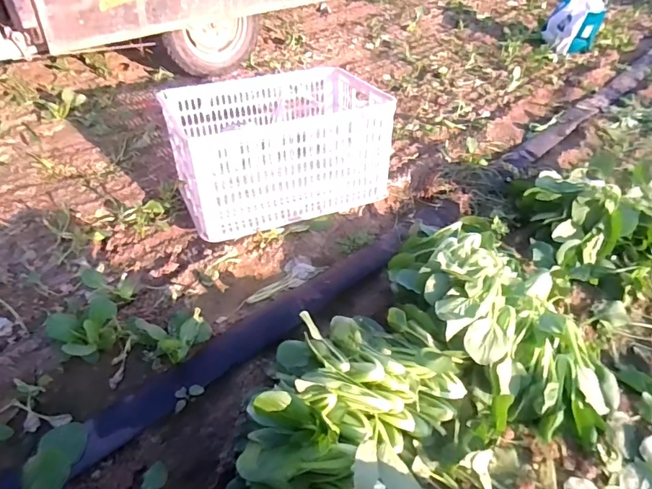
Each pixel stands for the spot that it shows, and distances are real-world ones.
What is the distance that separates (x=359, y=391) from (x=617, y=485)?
49.2 centimetres

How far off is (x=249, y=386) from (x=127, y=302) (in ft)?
1.27

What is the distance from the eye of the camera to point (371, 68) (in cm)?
255.7

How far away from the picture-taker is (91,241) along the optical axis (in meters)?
1.31

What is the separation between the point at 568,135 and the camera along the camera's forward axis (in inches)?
75.41

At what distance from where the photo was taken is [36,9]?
5.558ft

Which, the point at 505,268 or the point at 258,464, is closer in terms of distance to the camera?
the point at 258,464

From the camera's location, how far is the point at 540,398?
91.9 centimetres

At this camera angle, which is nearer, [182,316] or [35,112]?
[182,316]

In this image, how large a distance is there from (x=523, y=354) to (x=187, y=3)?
1.97m

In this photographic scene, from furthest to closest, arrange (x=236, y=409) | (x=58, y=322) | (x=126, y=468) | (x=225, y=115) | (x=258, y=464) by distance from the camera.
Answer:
(x=225, y=115)
(x=58, y=322)
(x=236, y=409)
(x=126, y=468)
(x=258, y=464)

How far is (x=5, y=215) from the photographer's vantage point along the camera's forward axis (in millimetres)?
1410

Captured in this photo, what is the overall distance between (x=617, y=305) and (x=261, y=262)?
0.88 m

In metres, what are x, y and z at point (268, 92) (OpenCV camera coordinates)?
(-0.194, -0.514, 1.578)

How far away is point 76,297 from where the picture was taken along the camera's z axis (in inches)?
44.99

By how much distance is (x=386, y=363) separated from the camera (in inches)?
35.13

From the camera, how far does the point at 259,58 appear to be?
258.4 centimetres

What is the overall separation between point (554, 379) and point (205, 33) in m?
2.07

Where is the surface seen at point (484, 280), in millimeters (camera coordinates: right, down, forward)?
(335, 76, 992)

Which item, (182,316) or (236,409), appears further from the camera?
(182,316)

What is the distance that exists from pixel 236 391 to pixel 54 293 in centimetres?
56.0

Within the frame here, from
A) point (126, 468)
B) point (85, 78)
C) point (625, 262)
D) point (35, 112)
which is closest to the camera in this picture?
point (126, 468)

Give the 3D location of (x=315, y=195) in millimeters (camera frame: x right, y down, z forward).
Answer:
(-31, -145, 1370)
